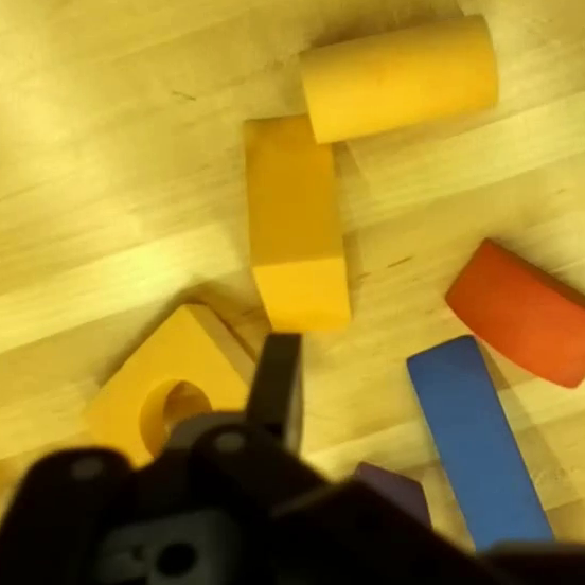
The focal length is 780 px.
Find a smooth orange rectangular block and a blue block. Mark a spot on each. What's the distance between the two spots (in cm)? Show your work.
Smooth orange rectangular block: pixel (291, 166), depth ≈ 32.3 cm
Blue block: pixel (451, 382), depth ≈ 37.4 cm
Gap across the image ≈ 12.0 cm
Depth gap = 37.4 − 32.3 = 5.1 cm
Straight-line distance = √(gap across the image² + depth gap²) = √(12.0² + 5.1²) = 13.0 cm
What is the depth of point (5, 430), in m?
0.379
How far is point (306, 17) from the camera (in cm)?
32.4
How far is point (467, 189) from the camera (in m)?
0.354
